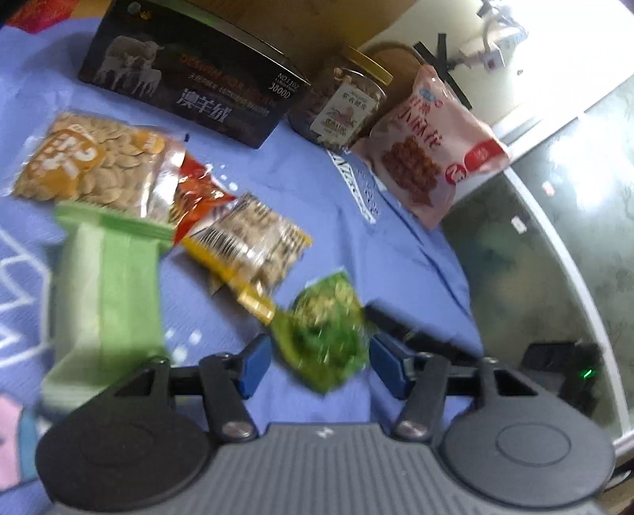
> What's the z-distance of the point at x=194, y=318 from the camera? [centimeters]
13.7
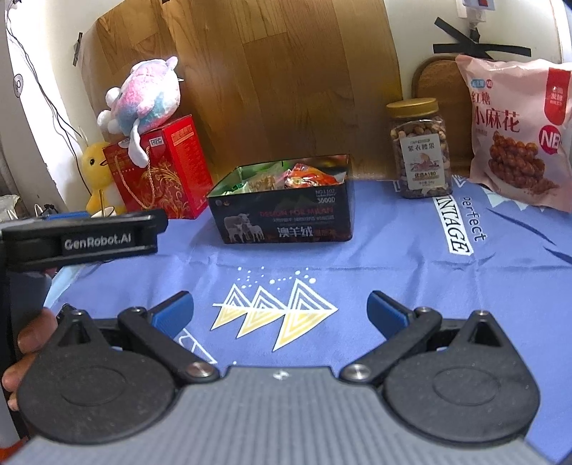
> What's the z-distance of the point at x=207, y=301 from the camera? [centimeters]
32.8
